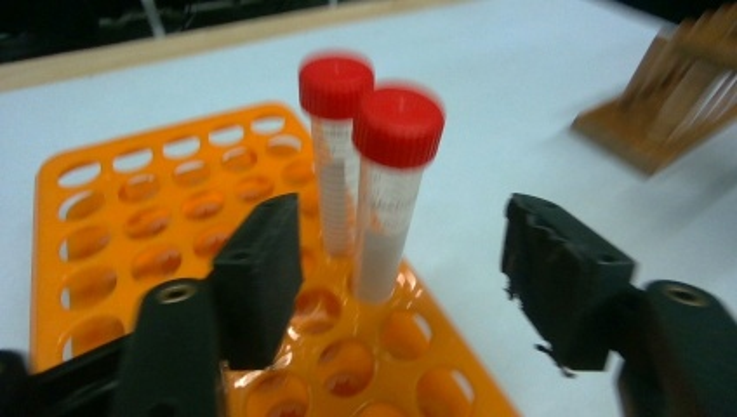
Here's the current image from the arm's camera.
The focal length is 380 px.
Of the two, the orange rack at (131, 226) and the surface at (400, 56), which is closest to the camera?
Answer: The orange rack at (131, 226) is closest.
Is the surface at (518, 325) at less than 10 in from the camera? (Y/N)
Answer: Y
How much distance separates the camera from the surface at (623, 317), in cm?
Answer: 6.9 cm.
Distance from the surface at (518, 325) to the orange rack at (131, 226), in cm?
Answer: ~18.2 cm
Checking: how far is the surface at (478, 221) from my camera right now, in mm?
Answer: Roughly 229 mm.
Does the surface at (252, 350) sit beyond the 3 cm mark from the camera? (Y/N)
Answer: Y
